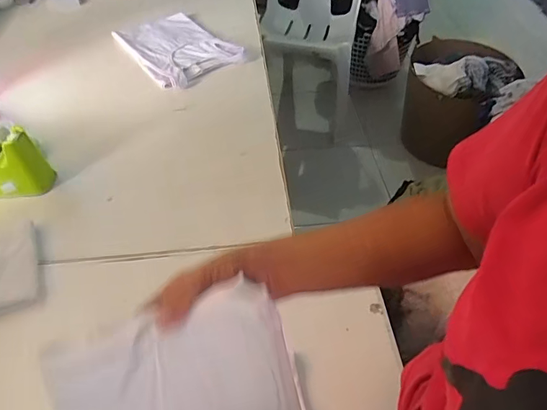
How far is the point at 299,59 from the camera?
1990 mm

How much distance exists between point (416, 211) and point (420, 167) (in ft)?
4.817

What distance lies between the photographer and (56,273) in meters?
0.646

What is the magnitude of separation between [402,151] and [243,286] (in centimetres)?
155.5

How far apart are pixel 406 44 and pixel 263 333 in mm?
1756

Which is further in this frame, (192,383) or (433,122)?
(433,122)

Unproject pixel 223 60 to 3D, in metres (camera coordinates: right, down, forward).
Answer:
(-0.109, -0.319, 0.994)

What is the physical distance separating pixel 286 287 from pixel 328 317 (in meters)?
0.219

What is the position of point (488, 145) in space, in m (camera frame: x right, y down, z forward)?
(0.157, -0.043, 0.320)

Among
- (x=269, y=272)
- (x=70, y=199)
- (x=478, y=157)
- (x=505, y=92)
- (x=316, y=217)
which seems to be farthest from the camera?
(x=316, y=217)

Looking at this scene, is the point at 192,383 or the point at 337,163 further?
the point at 337,163

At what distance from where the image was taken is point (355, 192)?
5.832ft

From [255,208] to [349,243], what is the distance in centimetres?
49.8

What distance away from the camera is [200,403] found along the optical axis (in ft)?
1.204

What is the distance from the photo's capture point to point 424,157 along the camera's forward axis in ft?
5.981

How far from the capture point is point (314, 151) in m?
1.722

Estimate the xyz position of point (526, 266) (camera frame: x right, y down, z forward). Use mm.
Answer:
(141, 34, 247)

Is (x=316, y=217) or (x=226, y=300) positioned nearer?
(x=226, y=300)

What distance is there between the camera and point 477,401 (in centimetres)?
25.2

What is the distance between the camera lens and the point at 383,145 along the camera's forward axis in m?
1.755

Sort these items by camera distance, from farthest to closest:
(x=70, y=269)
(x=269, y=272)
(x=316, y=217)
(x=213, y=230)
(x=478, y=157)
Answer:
(x=316, y=217) → (x=213, y=230) → (x=70, y=269) → (x=269, y=272) → (x=478, y=157)

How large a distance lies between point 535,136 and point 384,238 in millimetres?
159

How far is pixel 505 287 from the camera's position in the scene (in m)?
0.255
